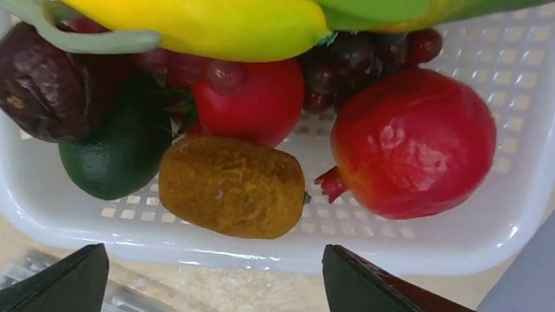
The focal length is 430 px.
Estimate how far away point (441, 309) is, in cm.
8.7
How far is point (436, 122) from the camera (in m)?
0.186
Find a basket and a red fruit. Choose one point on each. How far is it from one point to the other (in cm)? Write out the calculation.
Basket: pixel (521, 53), depth ≈ 20.1 cm
Red fruit: pixel (414, 132), depth ≈ 18.9 cm
Gap in the image plane ≈ 6.9 cm
Depth gap = 20.1 - 18.9 = 1.2 cm
Total distance = √(gap in the image plane² + depth gap²) = √(6.9² + 1.2²) = 7.0 cm
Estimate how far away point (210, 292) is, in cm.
33.7
